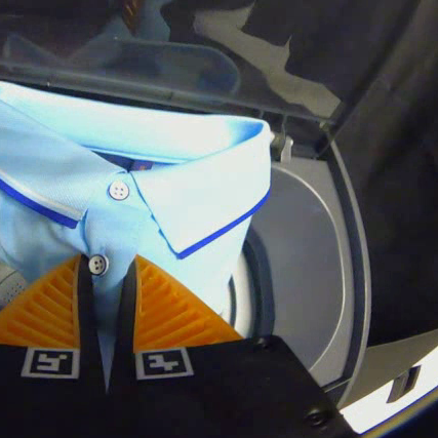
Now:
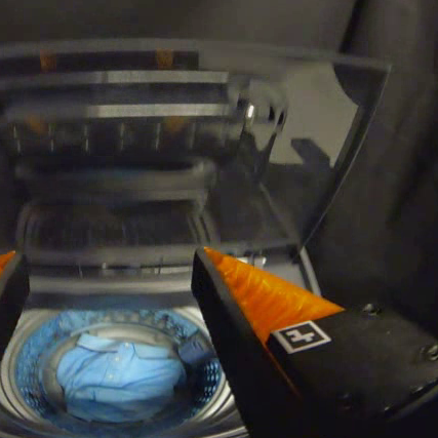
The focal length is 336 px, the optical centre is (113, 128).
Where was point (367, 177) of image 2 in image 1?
[354, 130]
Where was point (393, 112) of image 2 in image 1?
[394, 69]
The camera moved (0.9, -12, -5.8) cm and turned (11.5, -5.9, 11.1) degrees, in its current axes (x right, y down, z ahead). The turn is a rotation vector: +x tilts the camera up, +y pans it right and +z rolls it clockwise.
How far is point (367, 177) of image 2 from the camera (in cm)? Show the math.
In image 1: (354, 130)
Lens distortion: too large to triangulate
Estimated depth ≈ 60.8 cm
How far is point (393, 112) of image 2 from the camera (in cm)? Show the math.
In image 1: (394, 69)
Lens distortion: too large to triangulate
Estimated depth ≈ 54.1 cm
